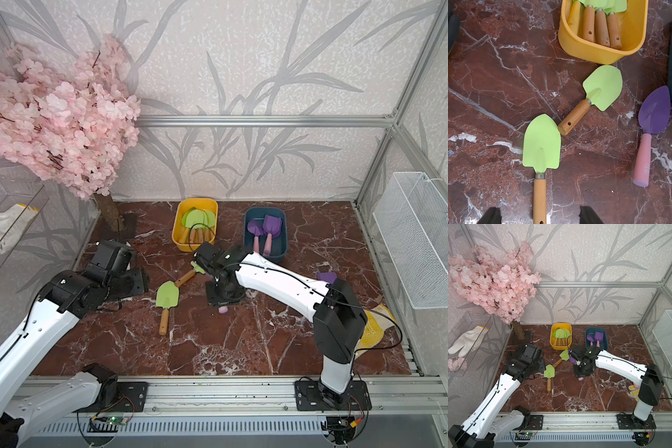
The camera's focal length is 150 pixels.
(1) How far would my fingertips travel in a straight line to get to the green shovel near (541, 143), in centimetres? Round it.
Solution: 20 cm
